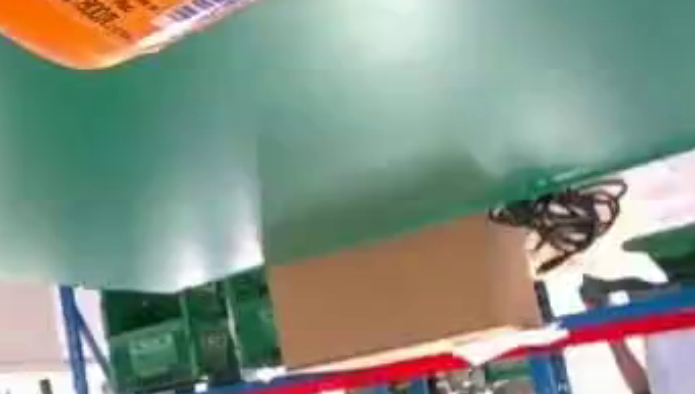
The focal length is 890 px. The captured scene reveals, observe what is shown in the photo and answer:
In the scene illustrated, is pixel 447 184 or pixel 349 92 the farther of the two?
pixel 447 184

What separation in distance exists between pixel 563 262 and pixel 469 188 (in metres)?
0.209

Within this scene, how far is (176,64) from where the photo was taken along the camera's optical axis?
37.9cm

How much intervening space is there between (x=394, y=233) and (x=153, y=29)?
2.203 ft

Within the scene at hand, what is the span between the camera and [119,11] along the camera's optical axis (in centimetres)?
18.5

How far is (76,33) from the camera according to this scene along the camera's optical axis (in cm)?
18.7

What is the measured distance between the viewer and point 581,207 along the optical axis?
2.861ft

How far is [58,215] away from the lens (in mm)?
548

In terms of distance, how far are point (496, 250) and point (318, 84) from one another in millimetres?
448

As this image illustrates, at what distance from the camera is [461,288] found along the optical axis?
85.5cm

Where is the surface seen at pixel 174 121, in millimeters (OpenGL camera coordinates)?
(-88, 38, -443)

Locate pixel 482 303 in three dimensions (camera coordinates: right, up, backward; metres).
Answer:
(0.117, -0.098, -0.847)

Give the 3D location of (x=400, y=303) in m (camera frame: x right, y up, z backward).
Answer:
(0.046, -0.102, -0.869)

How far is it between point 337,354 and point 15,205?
440 millimetres

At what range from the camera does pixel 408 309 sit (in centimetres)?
86.5

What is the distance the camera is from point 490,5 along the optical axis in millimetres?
408

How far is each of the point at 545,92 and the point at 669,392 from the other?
231.0 centimetres

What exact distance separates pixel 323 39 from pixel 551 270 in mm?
593

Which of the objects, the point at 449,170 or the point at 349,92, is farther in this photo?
the point at 449,170

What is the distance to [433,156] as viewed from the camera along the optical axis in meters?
0.622
